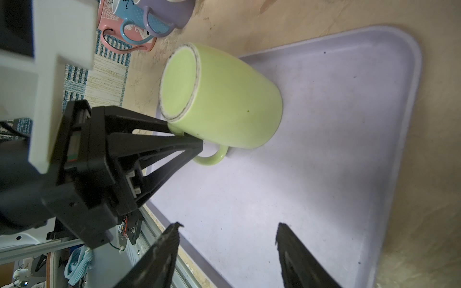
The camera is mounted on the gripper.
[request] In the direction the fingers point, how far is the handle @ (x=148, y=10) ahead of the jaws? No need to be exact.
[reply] 30 centimeters forward.
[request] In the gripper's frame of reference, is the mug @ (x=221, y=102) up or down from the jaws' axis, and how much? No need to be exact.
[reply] Move the gripper 6 centimeters up.
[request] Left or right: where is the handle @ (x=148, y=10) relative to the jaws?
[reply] Easy: left.
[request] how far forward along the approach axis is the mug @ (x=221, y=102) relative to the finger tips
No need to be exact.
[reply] Approximately 6 centimeters.
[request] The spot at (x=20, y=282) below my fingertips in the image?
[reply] Yes.
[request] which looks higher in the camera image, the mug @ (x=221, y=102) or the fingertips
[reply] In the camera image, the mug @ (x=221, y=102) appears higher than the fingertips.
